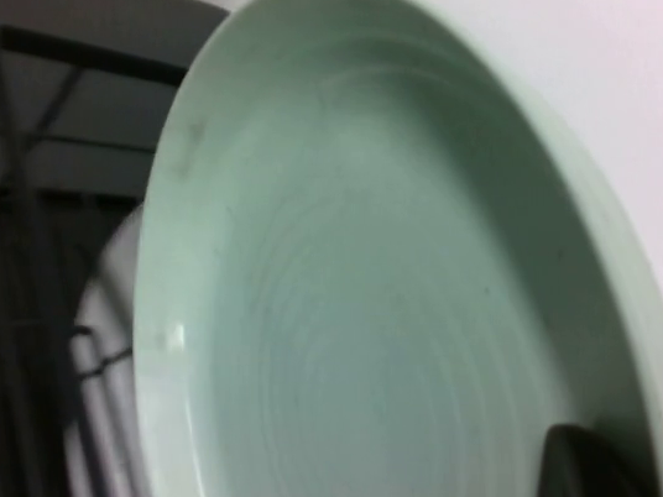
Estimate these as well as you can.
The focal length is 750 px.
Guess how far the spot at (607, 192) is from the lens. Reply in plain English.
Estimated at 42.7cm.
Check: the spot at (128, 157) nearer than 90cm to camera? (Y/N)
Y
What's the depth of the spot at (144, 106) in this frame? Reply in plain English.
46.7cm or so.
Give me the range from the camera to the spot at (635, 120). Reply in plain English.
The spot at (635, 120) sits about 42.4cm away.
